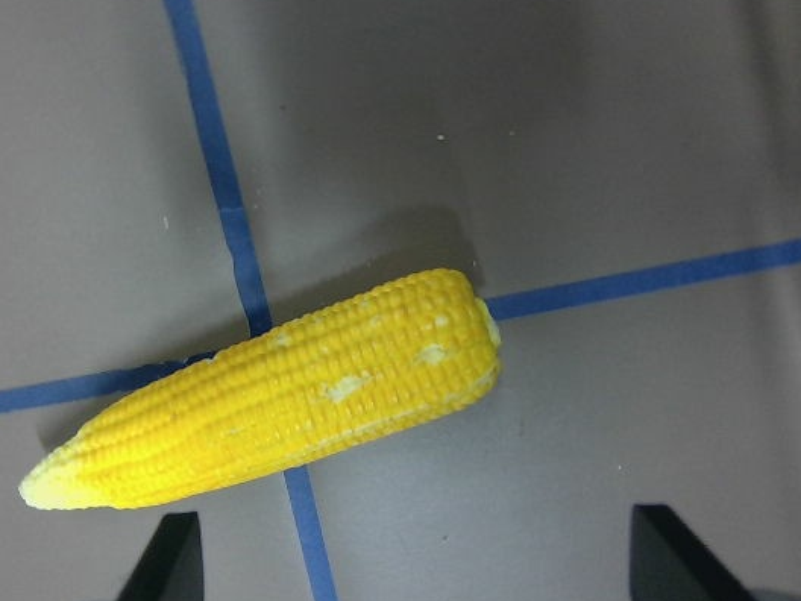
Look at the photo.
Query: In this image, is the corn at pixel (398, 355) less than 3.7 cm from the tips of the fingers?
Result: No.
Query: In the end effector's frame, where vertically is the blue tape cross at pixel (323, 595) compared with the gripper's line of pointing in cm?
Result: 10.2 cm down.
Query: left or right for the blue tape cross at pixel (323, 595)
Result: Left.
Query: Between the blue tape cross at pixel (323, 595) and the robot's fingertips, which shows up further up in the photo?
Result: The robot's fingertips.
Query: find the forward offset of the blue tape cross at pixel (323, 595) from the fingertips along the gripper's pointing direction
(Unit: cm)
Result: ~14.0 cm.
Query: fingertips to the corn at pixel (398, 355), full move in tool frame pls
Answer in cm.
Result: 0.1 cm right, 2.1 cm up, 7.5 cm forward.
